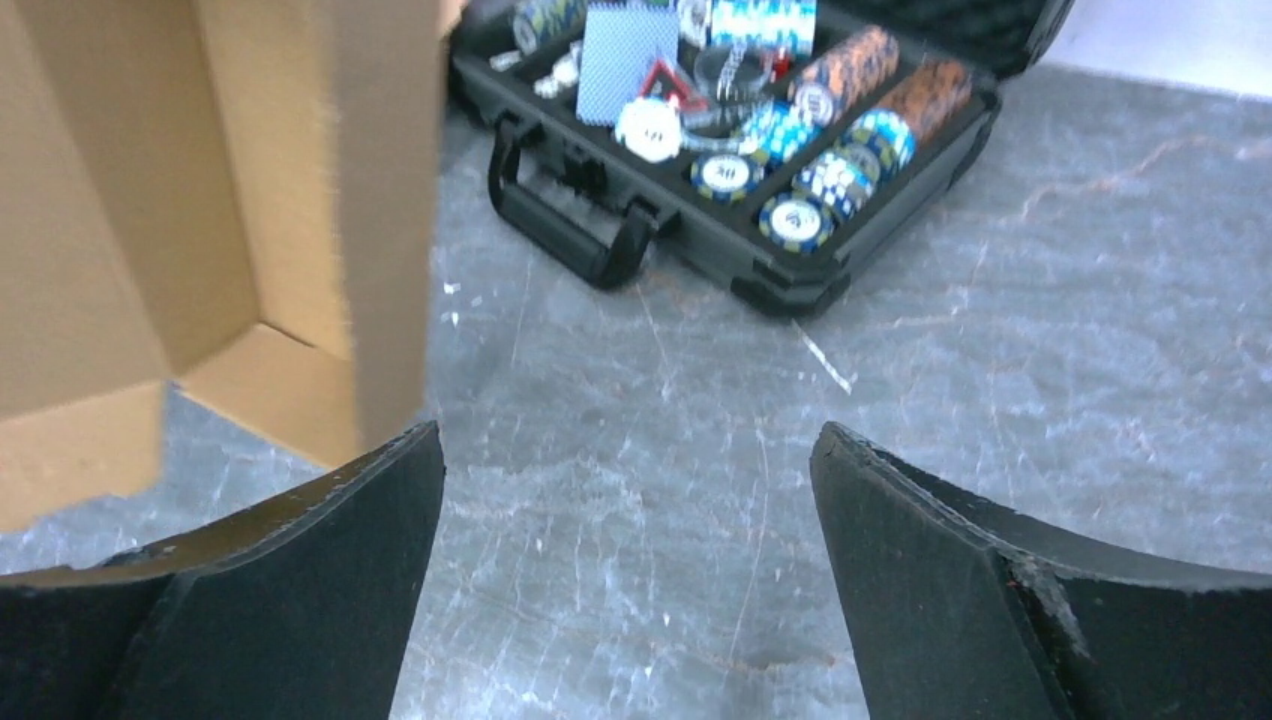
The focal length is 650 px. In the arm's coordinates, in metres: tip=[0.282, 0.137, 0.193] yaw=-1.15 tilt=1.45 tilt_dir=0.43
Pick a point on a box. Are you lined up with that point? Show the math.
Box: at (218, 123)
Going straight down, the gripper lands at: (662, 608)
Error right in the image ≈ -0.139 m
Error up in the image ≈ 0.120 m
Image right, in the arm's axes = (cos(yaw), sin(yaw)) = (cos(-1.15), sin(-1.15)) = (0.408, -0.913)
Image up, in the arm's axes = (-sin(yaw), cos(yaw)) = (0.913, 0.408)
Move = error right × image right + error up × image up = -0.139 × (0.408, -0.913) + 0.120 × (0.913, 0.408) = (0.053, 0.176) m
New position = tip + move = (0.282, 0.137) + (0.053, 0.176) = (0.335, 0.313) m
Length of the move = √(0.053² + 0.176²) = 0.184 m
Lined up (within 0.02 m)? 0.184 ≥ 0.02, so no
